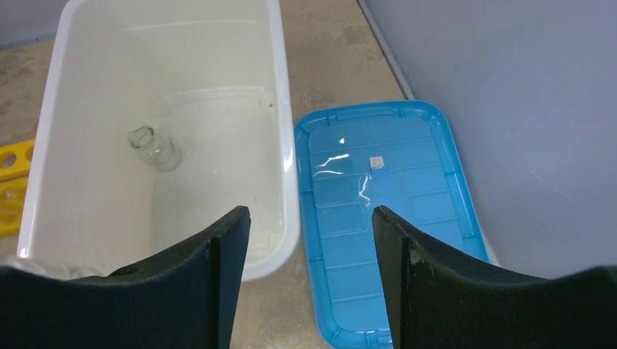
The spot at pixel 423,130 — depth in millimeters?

486

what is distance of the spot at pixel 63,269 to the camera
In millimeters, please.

274

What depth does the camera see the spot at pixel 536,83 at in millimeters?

328

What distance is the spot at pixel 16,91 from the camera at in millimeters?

498

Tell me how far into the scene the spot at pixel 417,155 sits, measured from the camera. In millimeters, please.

472

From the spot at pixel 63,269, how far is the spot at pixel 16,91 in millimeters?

406

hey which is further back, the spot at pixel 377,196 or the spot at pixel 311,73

spot at pixel 311,73

